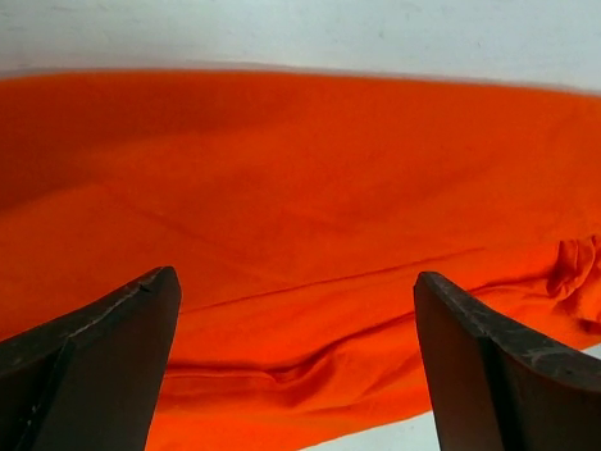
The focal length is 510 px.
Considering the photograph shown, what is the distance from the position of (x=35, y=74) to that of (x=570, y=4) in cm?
24.6

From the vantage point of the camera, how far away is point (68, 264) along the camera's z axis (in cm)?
18.2

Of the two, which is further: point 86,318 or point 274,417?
point 274,417

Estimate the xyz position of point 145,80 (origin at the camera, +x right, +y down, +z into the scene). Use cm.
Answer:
(-5.2, -4.9, 16.8)

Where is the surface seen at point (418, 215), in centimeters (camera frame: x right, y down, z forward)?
(6.1, -0.5, 25.7)

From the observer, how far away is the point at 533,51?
0.251 metres

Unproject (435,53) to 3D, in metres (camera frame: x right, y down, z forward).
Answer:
(0.061, -0.078, 0.224)

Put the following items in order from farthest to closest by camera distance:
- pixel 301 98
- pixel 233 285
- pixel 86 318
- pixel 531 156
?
1. pixel 531 156
2. pixel 233 285
3. pixel 301 98
4. pixel 86 318

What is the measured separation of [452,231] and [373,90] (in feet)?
0.330

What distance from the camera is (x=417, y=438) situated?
0.381 metres

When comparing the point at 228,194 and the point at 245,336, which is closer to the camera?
the point at 228,194

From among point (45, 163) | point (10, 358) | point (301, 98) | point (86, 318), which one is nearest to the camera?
point (10, 358)

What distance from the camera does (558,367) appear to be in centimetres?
7.6

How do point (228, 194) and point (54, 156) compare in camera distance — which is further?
point (228, 194)

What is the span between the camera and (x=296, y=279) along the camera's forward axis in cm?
23.9

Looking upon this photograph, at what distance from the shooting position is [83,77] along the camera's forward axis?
158 mm

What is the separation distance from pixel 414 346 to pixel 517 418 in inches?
8.90

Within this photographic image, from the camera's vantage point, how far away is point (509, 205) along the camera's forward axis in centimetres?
28.4

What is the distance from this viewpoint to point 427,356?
133mm

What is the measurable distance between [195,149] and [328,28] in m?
0.070

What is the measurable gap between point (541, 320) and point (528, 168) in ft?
0.442

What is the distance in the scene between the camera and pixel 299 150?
0.687ft

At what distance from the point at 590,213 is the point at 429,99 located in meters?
0.157
